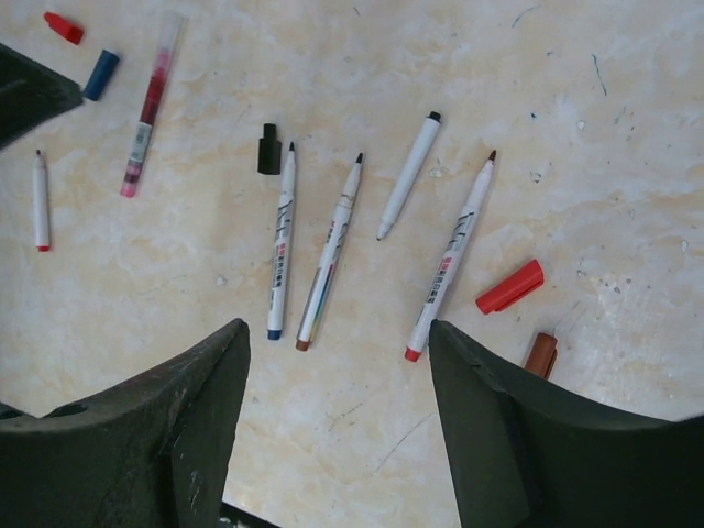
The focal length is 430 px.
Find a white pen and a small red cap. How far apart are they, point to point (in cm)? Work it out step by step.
White pen: at (431, 125), depth ≈ 25.7 cm
Small red cap: at (529, 277), depth ≈ 24.2 cm
Gap in the image plane ≈ 10.4 cm
Depth gap = 25.7 - 24.2 = 1.5 cm
Total distance = √(gap in the image plane² + depth gap²) = √(10.4² + 1.5²) = 10.5 cm
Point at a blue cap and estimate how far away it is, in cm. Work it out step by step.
Pixel: (106, 65)
Opposite edges: (89, 99), (111, 54)
Apparent span = √((111 - 89)² + (99 - 54)²) = 50 px
Physical span ≈ 4.0 cm
Depth = focal length × physical span / apparent span = 430 × 4.0 / 50 = 34.4 cm
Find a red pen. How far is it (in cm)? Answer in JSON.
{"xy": [172, 24], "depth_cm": 32.4}
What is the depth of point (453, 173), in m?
0.262
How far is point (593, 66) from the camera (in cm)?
23.6
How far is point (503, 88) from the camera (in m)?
0.252
